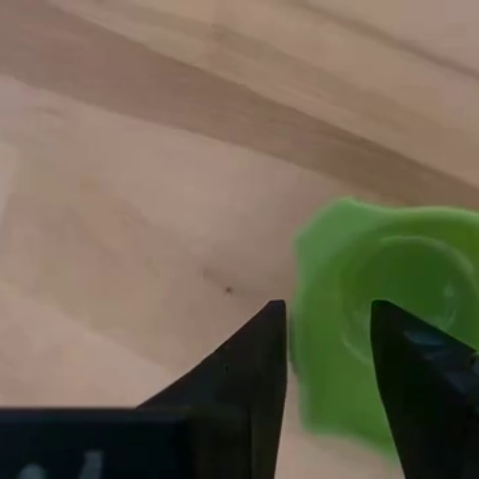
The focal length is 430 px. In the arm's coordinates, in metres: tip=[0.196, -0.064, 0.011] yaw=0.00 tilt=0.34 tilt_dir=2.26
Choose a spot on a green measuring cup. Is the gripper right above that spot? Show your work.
Green measuring cup: at (437, 313)
Going straight down, the gripper lands at: (344, 296)
Offset right in the image ≈ 0.028 m
Offset up in the image ≈ -0.004 m
Image right, in the arm's axes = (cos(yaw), sin(yaw)) = (cos(0.00), sin(0.00)) = (1.000, 0.000)
Image up, in the arm's axes = (-sin(yaw), cos(yaw)) = (0.000, 1.000)
Move = offset right × image right + offset up × image up = 0.028 × (1.000, 0.000) + (-0.004) × (0.000, 1.000) = (0.028, -0.004) m
Goal = tip + move = (0.196, -0.064) + (0.028, -0.004) = (0.224, -0.068) m
Distance to move = √(0.028² + (-0.004)²) = 0.028 m
Lined up (within 0.02 m)? 0.028 ≥ 0.02, so no
